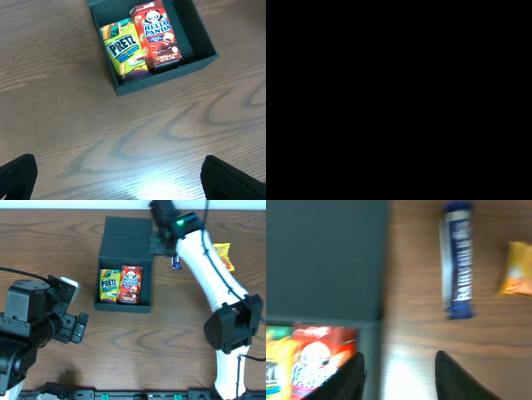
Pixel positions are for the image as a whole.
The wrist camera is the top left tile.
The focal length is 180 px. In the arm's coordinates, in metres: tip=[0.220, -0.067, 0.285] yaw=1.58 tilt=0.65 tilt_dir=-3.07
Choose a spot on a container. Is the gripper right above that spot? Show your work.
Container: pixel (160, 75)
Where the gripper would land: (122, 143)
Gap right in the picture: about 0.070 m
Gap up in the picture: about 0.125 m
Picture right, in the arm's axes = (cos(yaw), sin(yaw)) = (cos(1.58), sin(1.58)) = (-0.009, 1.000)
Picture up, in the arm's axes = (-sin(yaw), cos(yaw)) = (-1.000, -0.009)
Move = gap right * picture right + gap up * picture up = 0.070 * (-0.009, 1.000) + 0.125 * (-1.000, -0.009) = (-0.126, 0.069) m
Goal = tip + move = (0.220, -0.067) + (-0.126, 0.069) = (0.094, 0.002) m
Distance to move = sqrt((-0.126)^2 + 0.069^2) = 0.144 m
Lined up (within 0.02 m)? 0.144 >= 0.02, so no
